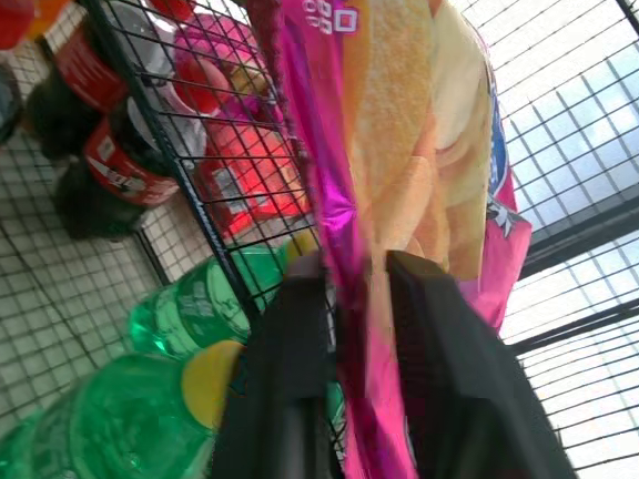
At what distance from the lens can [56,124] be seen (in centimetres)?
29.9

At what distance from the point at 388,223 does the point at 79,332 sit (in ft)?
0.867

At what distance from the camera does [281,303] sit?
0.246ft

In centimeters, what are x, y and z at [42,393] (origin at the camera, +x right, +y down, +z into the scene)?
(-16.5, 9.2, 25.5)

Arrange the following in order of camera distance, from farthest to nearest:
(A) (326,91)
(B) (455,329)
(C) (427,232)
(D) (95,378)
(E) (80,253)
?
(E) (80,253) → (D) (95,378) → (C) (427,232) → (A) (326,91) → (B) (455,329)

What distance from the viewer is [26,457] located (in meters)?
0.185

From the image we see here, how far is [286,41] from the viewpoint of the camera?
91 mm

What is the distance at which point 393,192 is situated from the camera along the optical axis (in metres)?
0.113

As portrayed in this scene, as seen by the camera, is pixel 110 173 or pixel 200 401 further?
pixel 110 173

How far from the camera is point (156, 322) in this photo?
0.291m

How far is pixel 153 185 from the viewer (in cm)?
27.9

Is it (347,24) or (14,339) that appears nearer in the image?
(347,24)

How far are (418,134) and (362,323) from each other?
0.060 meters

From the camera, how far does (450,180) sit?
0.142 m

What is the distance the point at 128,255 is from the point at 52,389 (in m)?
0.122

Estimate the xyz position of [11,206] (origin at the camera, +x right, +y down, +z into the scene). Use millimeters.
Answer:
(-212, -23, 295)

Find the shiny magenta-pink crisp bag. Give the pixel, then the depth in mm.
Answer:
(407,184), 116 mm

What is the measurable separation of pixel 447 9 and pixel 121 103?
21.4cm
